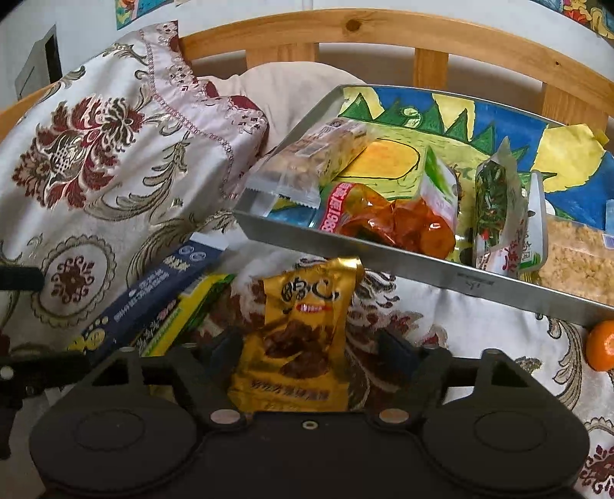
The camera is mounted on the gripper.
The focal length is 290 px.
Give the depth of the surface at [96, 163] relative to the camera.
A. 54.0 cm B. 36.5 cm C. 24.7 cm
C
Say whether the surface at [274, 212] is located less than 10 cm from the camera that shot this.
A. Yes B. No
B
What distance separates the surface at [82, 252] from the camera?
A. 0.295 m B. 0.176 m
B
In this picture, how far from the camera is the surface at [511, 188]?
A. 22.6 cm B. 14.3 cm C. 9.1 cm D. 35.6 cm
B
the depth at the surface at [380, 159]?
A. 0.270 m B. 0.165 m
A
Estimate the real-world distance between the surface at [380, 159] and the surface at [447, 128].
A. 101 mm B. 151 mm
A
